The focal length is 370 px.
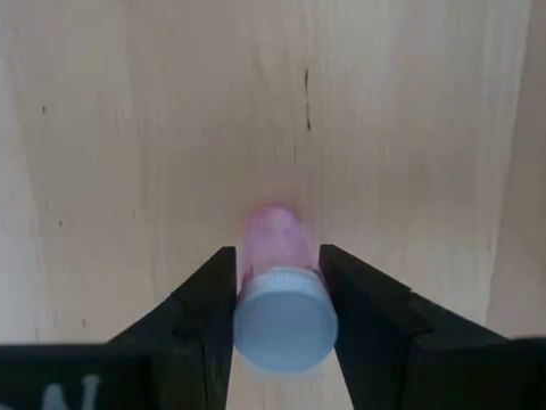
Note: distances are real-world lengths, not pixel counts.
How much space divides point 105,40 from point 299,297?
0.373 ft

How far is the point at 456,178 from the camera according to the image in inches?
5.48

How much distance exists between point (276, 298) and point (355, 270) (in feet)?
0.065

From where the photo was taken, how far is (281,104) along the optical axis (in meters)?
0.133

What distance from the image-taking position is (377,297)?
0.073m

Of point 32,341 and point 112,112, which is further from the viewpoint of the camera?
point 32,341

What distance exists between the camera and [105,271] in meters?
0.151

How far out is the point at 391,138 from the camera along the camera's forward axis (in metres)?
0.136

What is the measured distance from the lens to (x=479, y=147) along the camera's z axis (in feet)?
0.446

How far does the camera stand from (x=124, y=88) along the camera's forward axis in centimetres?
13.2

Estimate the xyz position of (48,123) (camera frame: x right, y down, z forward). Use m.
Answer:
(-0.088, -0.032, 0.135)

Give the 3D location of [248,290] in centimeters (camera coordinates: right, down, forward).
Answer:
(-0.6, 2.0, 8.6)

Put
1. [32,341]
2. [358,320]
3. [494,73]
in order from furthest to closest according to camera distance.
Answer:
[32,341]
[494,73]
[358,320]

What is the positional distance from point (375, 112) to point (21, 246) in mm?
154

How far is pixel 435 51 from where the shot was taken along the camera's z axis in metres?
0.128

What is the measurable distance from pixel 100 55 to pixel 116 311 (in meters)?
0.105

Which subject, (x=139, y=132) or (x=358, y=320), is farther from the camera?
(x=139, y=132)

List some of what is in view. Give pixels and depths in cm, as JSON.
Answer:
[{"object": "white cap", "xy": [286, 325], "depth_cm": 8.6}]
